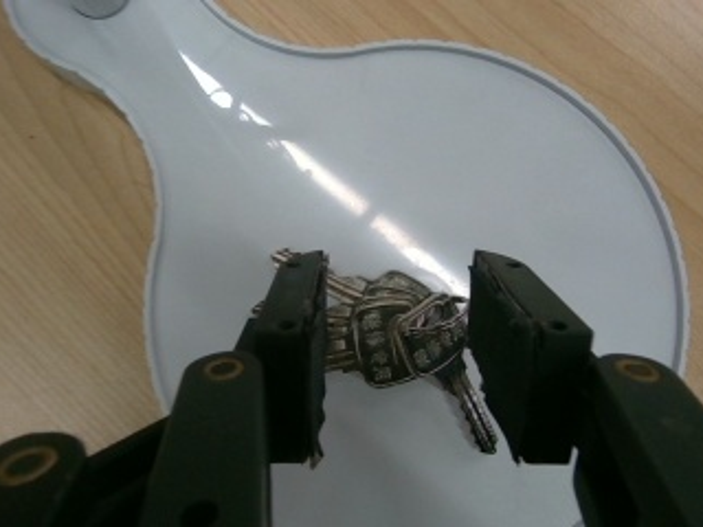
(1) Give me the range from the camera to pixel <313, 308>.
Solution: about 3.3 inches
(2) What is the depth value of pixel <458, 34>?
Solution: about 6.5 inches
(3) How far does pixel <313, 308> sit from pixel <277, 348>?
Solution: about 0.4 inches
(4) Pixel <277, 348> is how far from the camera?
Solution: about 2.9 inches
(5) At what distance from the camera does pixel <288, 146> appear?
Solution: about 6.0 inches
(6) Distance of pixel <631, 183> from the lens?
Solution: about 6.0 inches
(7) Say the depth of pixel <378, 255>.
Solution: about 6.0 inches
